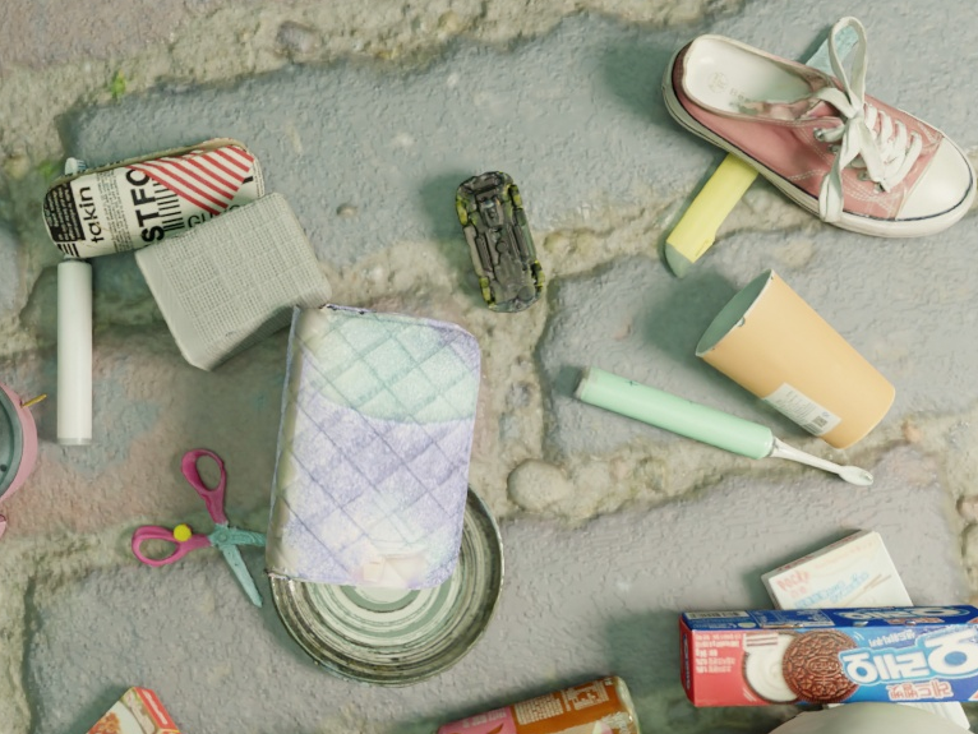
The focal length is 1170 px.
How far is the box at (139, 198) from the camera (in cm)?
88.1
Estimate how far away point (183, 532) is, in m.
0.89
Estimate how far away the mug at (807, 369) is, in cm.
82.9
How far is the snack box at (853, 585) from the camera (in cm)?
84.7
